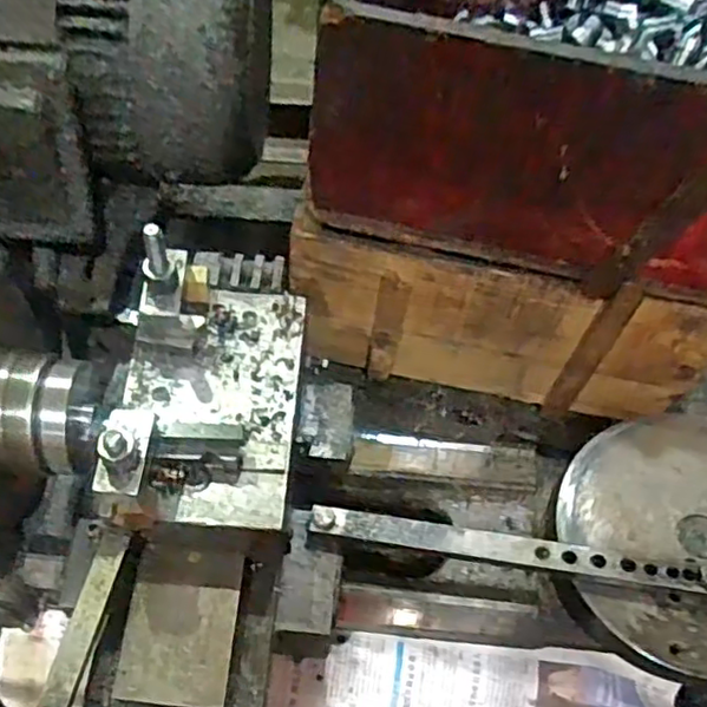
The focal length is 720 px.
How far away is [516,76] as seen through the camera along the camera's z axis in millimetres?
507

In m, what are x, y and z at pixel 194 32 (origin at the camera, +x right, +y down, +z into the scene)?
(-0.124, -0.224, 0.600)

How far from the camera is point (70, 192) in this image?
23.75 inches

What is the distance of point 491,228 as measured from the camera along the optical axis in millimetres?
583

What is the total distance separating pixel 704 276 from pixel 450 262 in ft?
0.58

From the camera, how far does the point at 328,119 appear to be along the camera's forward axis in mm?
547

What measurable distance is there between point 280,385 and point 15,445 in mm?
170

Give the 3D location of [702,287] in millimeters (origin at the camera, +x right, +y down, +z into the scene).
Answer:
(243, -36, 576)

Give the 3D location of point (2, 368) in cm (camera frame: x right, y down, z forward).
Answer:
(-20.2, 1.1, 40.5)

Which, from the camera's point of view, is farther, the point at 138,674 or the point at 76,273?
the point at 76,273

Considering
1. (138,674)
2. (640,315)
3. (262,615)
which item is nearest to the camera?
(138,674)

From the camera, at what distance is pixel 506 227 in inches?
22.80

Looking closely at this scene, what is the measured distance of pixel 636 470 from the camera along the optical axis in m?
0.53

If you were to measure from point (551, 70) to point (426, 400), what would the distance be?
0.31 metres

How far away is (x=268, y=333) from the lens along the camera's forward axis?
1.658ft

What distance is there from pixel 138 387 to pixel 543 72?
0.31 meters

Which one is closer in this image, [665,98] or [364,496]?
[665,98]

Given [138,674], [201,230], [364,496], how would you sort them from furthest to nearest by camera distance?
[201,230] > [364,496] > [138,674]

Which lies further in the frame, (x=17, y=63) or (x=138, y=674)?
(x=17, y=63)

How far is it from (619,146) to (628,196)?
0.117 feet

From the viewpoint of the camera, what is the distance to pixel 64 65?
0.57 meters

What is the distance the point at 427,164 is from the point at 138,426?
283 mm

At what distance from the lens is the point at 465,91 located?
20.49 inches
